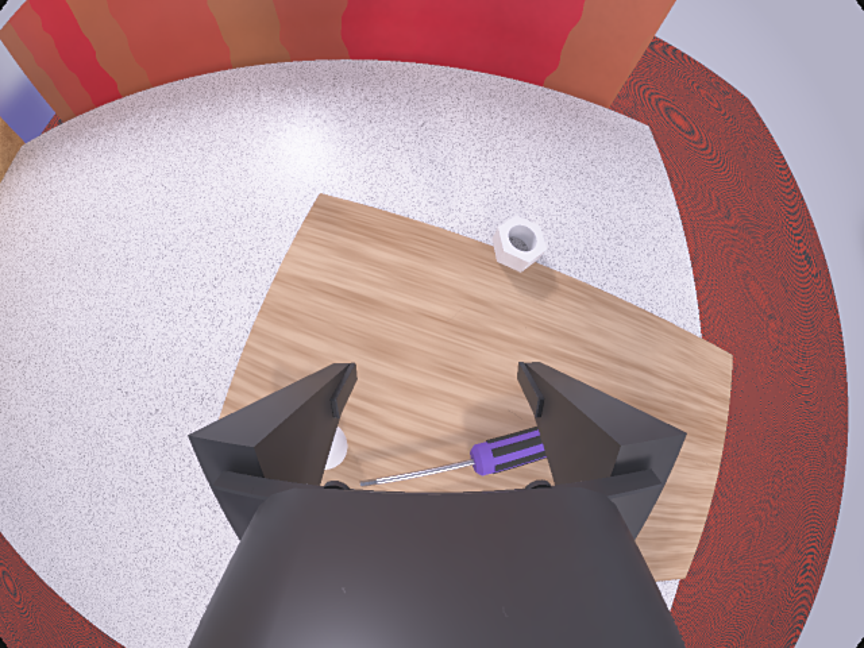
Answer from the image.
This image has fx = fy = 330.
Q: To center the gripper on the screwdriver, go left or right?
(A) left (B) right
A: (B) right
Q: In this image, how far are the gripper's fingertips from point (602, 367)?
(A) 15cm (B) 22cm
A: (A) 15cm
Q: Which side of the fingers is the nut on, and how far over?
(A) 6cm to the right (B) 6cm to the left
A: (A) 6cm to the right
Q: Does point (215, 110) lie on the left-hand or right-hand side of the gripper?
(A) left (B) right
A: (A) left
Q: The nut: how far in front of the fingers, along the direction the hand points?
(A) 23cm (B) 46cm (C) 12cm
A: (C) 12cm
